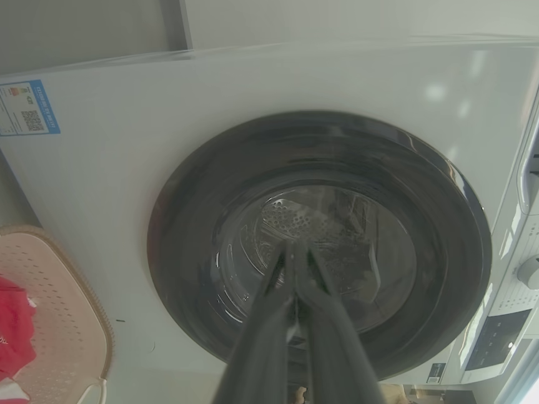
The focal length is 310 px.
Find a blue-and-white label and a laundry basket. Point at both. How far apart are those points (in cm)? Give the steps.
Blue-and-white label: at (15, 103), depth ≈ 38.0 cm
Laundry basket: at (15, 250), depth ≈ 37.3 cm
Difference in the image plane ≈ 19.0 cm
Depth difference = 38.0 − 37.3 = 0.7 cm
Straight-line distance = √(difference in the image plane² + depth difference²) = √(19.0² + 0.7²) = 19.0 cm
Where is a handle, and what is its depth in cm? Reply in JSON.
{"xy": [98, 384], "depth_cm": 45.7}
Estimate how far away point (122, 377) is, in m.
0.72
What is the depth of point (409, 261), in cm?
44.4
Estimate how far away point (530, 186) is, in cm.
38.5
